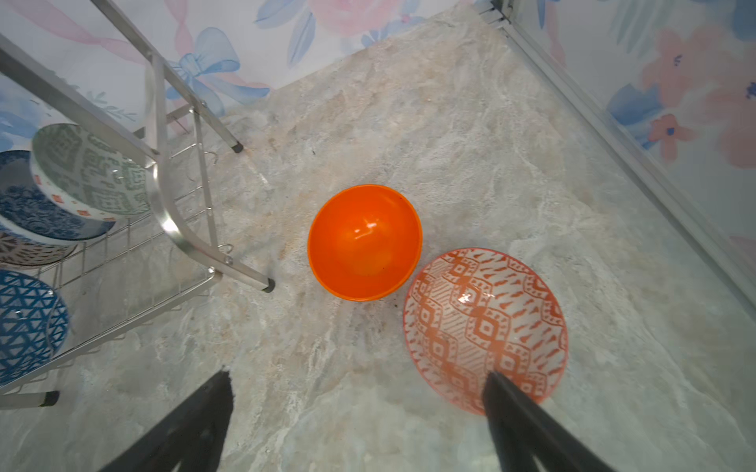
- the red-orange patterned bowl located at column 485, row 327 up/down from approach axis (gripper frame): 10 cm down.
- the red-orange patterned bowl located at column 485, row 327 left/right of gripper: Right.
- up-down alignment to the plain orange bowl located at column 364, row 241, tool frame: 5 cm down.
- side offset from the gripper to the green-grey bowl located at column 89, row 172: 35 cm left.
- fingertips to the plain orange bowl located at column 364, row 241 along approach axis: 20 cm.
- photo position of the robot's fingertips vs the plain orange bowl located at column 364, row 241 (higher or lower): Lower.
